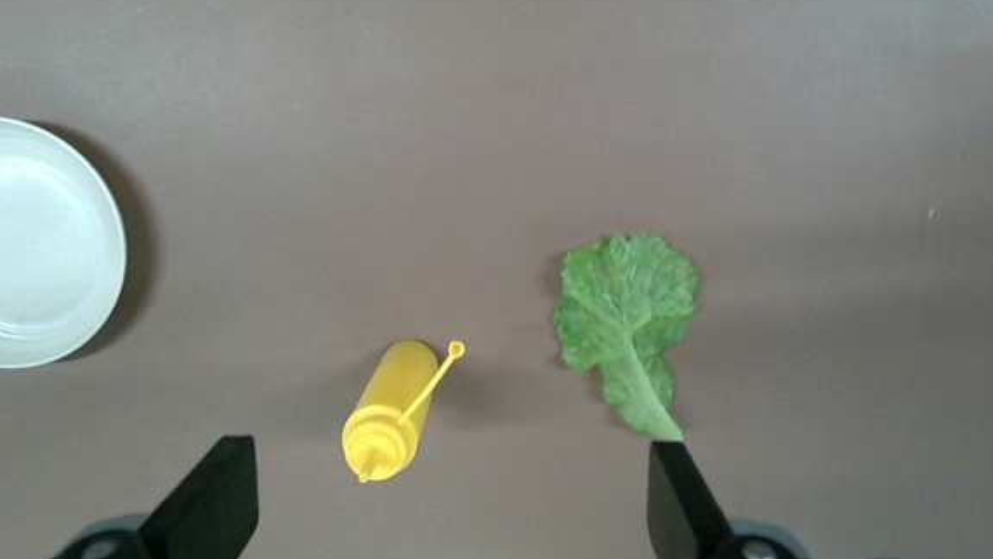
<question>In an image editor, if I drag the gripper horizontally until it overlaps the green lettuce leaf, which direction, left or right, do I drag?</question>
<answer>right</answer>
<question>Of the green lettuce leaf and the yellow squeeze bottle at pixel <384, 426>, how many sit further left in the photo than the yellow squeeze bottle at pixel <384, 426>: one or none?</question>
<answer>none</answer>
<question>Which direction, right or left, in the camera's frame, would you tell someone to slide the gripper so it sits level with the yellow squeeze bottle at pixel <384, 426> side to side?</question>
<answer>left</answer>
